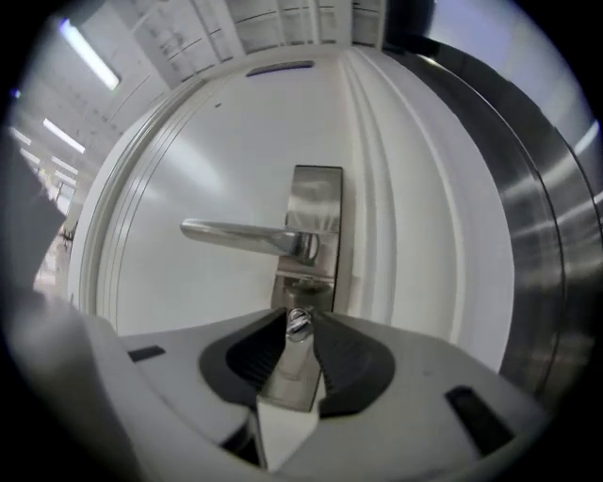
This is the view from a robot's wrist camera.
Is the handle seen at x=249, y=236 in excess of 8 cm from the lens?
yes
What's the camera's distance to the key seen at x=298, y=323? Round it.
14 cm
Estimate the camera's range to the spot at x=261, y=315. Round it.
9 cm
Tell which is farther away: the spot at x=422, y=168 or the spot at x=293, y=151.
the spot at x=293, y=151
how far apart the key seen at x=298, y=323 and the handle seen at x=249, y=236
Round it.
11 cm
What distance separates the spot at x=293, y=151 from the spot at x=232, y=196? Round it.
12 cm
